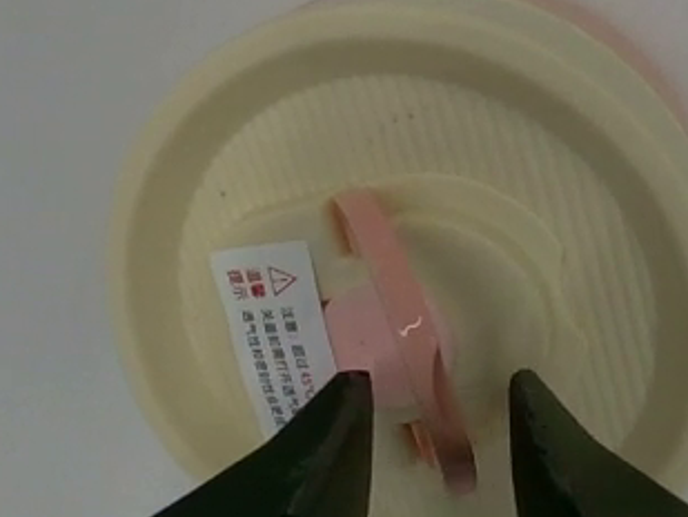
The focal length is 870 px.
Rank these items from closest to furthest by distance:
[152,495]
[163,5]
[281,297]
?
[281,297], [163,5], [152,495]

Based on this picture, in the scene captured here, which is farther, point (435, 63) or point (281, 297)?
point (281, 297)

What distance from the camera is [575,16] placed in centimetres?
18.2

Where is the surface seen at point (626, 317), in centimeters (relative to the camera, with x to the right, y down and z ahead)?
(4.6, 1.0, 13.9)

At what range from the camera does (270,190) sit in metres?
0.152

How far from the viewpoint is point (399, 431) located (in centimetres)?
15.8

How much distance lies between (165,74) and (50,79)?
0.033 meters

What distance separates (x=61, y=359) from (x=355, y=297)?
146mm

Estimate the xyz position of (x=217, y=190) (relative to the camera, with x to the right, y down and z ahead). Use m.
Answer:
(-0.022, -0.012, 0.156)

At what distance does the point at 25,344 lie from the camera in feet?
0.878

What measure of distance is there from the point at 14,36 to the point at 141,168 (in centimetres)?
9.7

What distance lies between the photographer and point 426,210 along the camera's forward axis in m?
0.142

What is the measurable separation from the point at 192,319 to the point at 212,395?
16 millimetres

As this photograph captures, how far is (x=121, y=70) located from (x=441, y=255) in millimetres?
117

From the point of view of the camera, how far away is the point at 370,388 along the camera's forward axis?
14.7cm

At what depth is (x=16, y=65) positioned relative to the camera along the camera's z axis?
0.233 m

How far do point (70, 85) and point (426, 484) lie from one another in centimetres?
13.8

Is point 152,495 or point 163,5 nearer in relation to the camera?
point 163,5

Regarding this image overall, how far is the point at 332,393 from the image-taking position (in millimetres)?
133

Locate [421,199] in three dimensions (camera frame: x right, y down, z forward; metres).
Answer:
(0.013, -0.010, 0.142)

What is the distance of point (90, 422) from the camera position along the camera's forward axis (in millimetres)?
271

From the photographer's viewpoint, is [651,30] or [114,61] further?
[114,61]

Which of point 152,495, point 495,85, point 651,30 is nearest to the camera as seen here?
point 495,85
